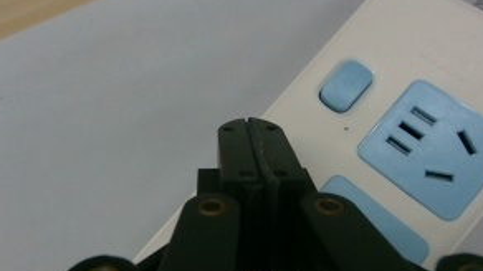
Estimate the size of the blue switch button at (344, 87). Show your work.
True span: about 1.8 cm
Edge pixels: (330, 106), (363, 64)
Span in the image = sqrt((363 - 330)^2 + (106 - 64)^2) = 53 px
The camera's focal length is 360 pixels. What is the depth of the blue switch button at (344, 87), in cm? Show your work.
Distance from the camera = focal length * true span / span in the image = 360 * 1.8 / 53 = 12.2 cm
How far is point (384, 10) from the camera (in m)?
0.128
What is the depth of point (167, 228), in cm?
10.2
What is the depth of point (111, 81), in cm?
18.0
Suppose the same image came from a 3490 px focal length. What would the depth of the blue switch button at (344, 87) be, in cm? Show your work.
Distance from the camera = focal length * true span / span in the image = 3490 * 1.8 / 53 = 118.5 cm
